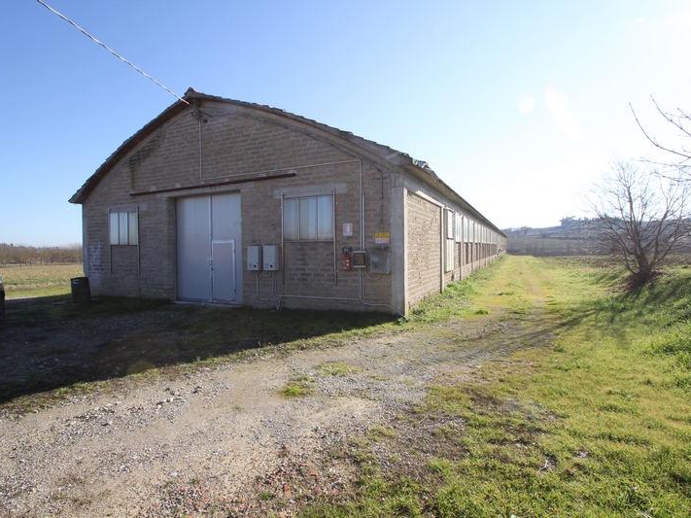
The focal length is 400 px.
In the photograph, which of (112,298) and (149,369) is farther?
(112,298)

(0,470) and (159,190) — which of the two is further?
(159,190)

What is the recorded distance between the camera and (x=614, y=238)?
1417 cm

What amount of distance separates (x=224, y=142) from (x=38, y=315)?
22.7 ft

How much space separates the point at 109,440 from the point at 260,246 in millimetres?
7117

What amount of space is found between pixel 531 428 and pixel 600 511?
1146 mm

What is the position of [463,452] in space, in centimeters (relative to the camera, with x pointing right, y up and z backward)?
(96, -158, -330)

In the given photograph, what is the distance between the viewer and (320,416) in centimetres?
413

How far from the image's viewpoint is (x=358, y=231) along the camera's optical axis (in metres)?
9.46

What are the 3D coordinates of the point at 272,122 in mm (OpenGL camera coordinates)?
(-1940, 3606, -10479)

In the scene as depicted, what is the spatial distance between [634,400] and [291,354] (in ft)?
15.1

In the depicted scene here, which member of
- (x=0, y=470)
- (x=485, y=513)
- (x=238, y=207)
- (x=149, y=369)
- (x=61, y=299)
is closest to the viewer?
(x=485, y=513)

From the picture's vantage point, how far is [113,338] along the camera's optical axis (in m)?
7.86

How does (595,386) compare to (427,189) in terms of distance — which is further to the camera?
(427,189)

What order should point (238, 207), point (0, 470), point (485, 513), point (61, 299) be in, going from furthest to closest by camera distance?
point (61, 299) > point (238, 207) > point (0, 470) > point (485, 513)

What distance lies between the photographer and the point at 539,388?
476cm

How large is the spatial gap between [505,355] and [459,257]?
12.3 meters

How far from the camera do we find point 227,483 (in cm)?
295

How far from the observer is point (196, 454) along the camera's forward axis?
337cm

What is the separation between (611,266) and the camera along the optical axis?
54.4 ft

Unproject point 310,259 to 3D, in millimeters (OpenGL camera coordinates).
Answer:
(-894, -22, -10035)

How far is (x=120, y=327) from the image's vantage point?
9000 millimetres

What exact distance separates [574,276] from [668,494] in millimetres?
21114
